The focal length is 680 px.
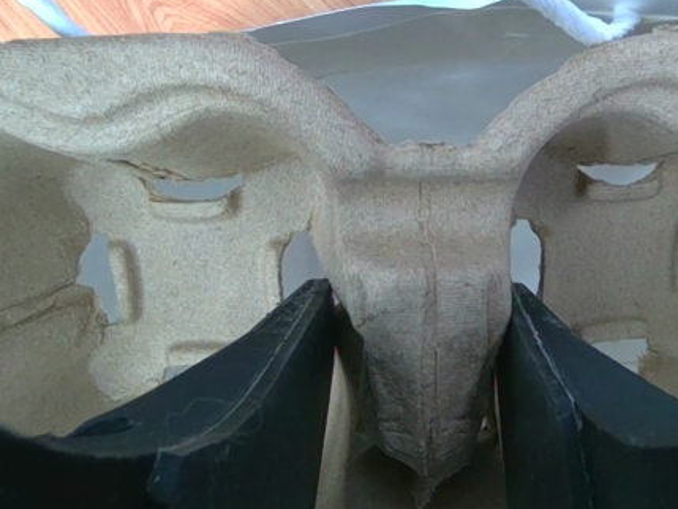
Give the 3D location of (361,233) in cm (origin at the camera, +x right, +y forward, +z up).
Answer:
(0.4, 10.9, 0.4)

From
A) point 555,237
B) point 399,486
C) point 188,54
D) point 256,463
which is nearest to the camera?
point 256,463

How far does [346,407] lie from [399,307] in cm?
2.7

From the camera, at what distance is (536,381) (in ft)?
0.29

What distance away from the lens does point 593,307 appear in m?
0.15

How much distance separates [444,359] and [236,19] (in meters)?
0.34

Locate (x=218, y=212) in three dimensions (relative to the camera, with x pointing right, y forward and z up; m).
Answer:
(-0.026, 0.152, 0.009)

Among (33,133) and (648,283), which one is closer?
(33,133)

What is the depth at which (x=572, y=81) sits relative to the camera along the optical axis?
100 mm

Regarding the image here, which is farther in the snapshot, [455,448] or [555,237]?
[555,237]

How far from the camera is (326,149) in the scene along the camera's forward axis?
10.5 centimetres

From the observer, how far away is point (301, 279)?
0.16 metres

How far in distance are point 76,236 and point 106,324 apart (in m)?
0.02

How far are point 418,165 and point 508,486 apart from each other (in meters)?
0.06

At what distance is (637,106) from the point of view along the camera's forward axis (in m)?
0.10

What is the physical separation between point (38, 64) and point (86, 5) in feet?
1.19

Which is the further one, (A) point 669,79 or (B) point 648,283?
(B) point 648,283

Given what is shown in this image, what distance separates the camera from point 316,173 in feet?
0.36

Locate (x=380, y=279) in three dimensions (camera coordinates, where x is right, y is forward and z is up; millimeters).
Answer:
(7, 107, -4)

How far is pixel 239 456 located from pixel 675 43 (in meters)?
0.09

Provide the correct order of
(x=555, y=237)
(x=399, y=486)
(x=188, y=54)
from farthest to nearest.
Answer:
(x=555, y=237), (x=399, y=486), (x=188, y=54)

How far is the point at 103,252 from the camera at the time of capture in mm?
160

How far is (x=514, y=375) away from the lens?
4.07 inches
